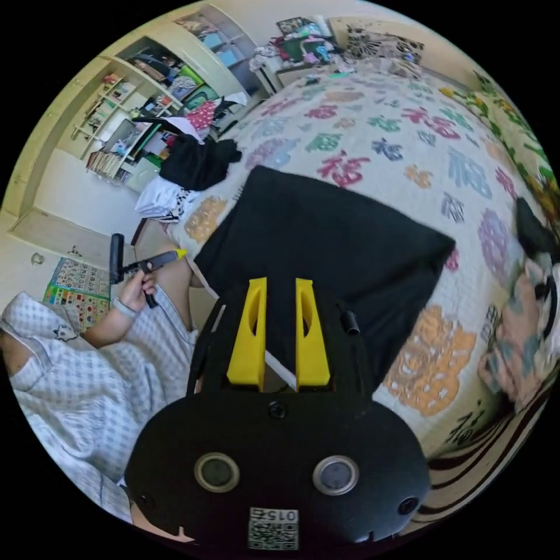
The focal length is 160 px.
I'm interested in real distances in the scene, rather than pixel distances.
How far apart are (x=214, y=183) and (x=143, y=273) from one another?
14.83 inches

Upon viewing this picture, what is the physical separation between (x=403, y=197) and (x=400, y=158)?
0.116 meters

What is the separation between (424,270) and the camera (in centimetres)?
19.6

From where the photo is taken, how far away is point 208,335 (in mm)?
76

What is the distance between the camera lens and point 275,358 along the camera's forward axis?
0.918 ft

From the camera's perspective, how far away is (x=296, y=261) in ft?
0.958

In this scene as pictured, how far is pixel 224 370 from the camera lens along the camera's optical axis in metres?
0.061

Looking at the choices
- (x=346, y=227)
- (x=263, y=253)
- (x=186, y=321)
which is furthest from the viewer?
(x=186, y=321)

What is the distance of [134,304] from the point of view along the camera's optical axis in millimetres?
304

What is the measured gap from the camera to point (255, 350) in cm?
7.0

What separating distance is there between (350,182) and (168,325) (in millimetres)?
524

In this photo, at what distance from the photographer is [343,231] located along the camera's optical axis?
261mm

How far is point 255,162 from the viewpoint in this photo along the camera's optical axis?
0.413 metres

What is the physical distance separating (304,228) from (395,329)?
232 mm

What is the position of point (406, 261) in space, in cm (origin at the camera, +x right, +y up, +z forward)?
(19.8, 3.6, 21.2)

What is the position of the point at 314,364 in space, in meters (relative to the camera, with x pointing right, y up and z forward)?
(0.014, -0.034, 0.064)

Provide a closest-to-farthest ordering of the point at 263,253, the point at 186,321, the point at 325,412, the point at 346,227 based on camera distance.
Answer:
the point at 325,412, the point at 346,227, the point at 263,253, the point at 186,321

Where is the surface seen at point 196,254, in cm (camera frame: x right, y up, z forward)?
(-24.0, 8.6, 42.8)

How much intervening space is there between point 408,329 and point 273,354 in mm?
228

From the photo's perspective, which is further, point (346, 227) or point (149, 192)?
point (149, 192)

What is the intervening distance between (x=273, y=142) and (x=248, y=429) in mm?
614

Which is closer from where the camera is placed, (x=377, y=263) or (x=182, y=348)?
(x=377, y=263)

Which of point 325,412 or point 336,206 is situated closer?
point 325,412
